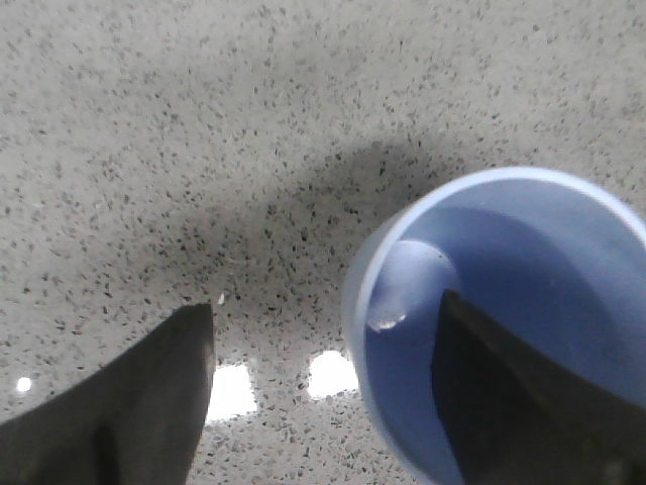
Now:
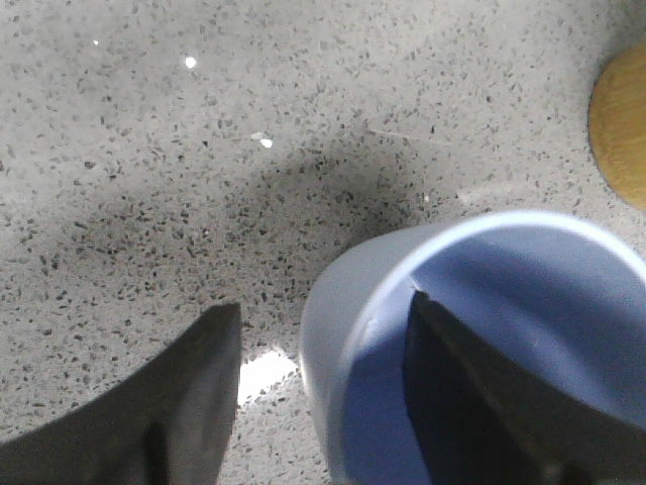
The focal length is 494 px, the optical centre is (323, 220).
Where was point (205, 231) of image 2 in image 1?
[606, 100]
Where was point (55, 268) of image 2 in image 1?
[496, 94]
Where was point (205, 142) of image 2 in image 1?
[622, 33]
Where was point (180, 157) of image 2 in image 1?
[601, 38]
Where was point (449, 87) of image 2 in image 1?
out of view
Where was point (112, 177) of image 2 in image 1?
[551, 40]
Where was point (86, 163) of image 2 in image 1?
[536, 24]
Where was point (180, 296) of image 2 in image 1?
[577, 143]
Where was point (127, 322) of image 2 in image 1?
[534, 151]
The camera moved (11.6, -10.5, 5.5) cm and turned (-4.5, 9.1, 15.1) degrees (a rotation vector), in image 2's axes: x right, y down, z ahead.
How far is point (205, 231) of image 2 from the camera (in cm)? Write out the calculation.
In image 1: (606, 100)
Lens distortion: small
With the camera's turn undone = (606, 100) rotated by (4.5, -9.1, -15.1) degrees = (473, 11)
Shift in x = 473 - 205 = 268 px
Pixels from centre = 473 - 323 = 150 px
Depth = (focal length · move right - pixels from centre · move ahead) / shift = (494 · 11.6 - 150 · 5.5) / 268 = (5730.4 - 825) / 268 = 4905.4 / 268 = 18.3 cm
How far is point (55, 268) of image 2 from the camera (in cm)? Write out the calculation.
In image 1: (496, 94)
Lens distortion: small
With the camera's turn undone = (496, 94) rotated by (4.5, -9.1, -15.1) degrees = (373, 27)
Shift in x = 373 - 55 = 318 px
Pixels from centre = 373 - 323 = 50 px
Depth = (focal length · move right - pixels from centre · move ahead) / shift = (494 · 11.6 - 50 · 5.5) / 318 = (5730.4 - 275) / 318 = 5455.4 / 318 = 17.2 cm
